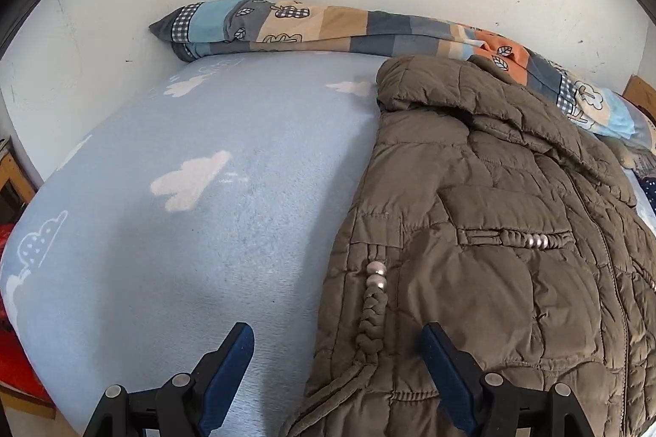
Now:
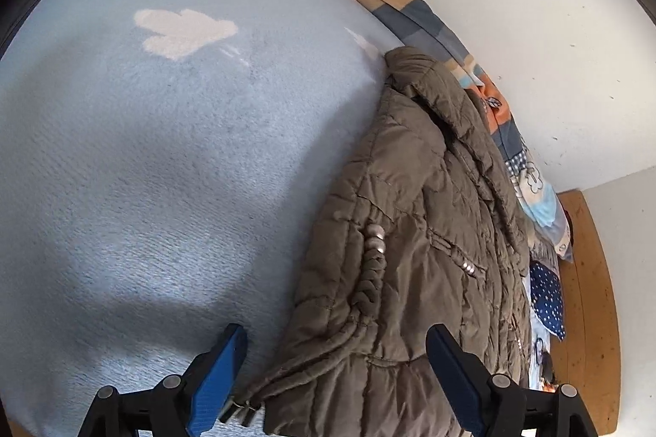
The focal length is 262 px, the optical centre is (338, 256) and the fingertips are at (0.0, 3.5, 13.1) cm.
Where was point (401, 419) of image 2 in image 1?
out of view
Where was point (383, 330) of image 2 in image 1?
[400, 362]
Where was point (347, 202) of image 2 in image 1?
[341, 255]
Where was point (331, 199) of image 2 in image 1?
[328, 259]
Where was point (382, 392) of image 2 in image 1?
[407, 428]
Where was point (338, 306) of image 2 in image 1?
[338, 353]
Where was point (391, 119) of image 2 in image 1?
[382, 146]
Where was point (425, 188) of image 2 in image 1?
[441, 189]
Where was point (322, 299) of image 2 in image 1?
[323, 351]
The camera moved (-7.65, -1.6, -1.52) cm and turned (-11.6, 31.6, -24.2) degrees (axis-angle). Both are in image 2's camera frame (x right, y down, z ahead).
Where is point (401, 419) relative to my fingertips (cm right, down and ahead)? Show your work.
Match in image 1: out of view, so can't triangulate
Depth by eye ≈ 11.6 cm
Right of the camera ≈ 3.3 cm
Down from the camera ≈ 8.6 cm
Offset = (right, down, depth) - fingertips = (3.3, 8.6, 11.6) - (0.0, 3.5, 13.1) = (3.3, 5.1, -1.5) cm
Would closing now pinch that exact spot? no
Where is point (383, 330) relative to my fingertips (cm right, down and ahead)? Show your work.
Match in image 1: (400, 362)
Lens distortion: small
Corrected for the turn = (400, 362) rotated by (11.6, -31.6, 24.2) degrees = (217, 294)
Shift in x = 217 - 383 = -166 px
Pixels from centre = 217 - 338 = -121 px
Depth = (focal length * move right - pixels from centre * move ahead) / shift = (262 * (-7.65) - (-121) * (-1.52)) / (-166) = (-2004.3 - 183.92) / (-166) = -2188.22 / (-166) = 13.2 cm
Right of the camera ≈ 2.4 cm
Down from the camera ≈ 3.8 cm
Offset = (right, down, depth) - fingertips = (2.4, 3.8, 13.2) - (0.0, 3.5, 13.1) = (2.4, 0.3, 0.1) cm
Would closing now pinch that exact spot? maybe
